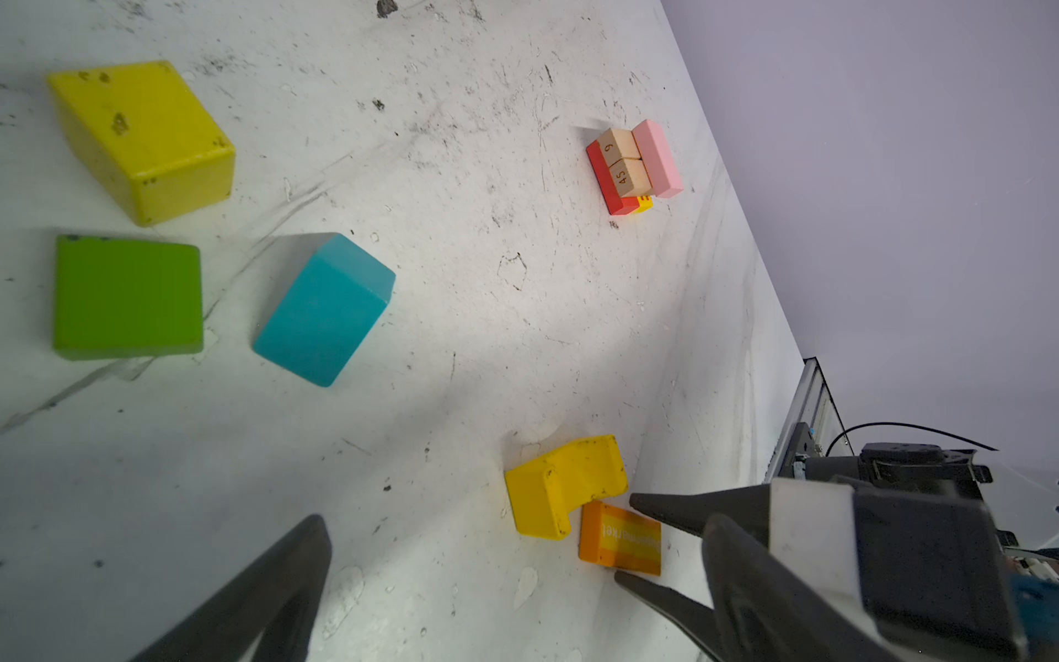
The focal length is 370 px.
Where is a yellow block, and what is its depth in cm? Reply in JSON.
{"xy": [145, 136], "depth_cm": 10.6}
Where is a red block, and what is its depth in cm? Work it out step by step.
Location: (619, 205)
Edges: (588, 156), (629, 213)
Size in pixels = sqrt((629 - 588)^2 + (213 - 156)^2) = 70 px
Actual size ≈ 5.9 cm
Depth = focal length * actual size / size in pixels = 370 * 5.9 / 70 = 31.2 cm
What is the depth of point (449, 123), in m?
0.226
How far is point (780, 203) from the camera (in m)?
0.621
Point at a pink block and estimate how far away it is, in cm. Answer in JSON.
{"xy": [648, 134], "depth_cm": 31.6}
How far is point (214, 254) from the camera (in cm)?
13.3
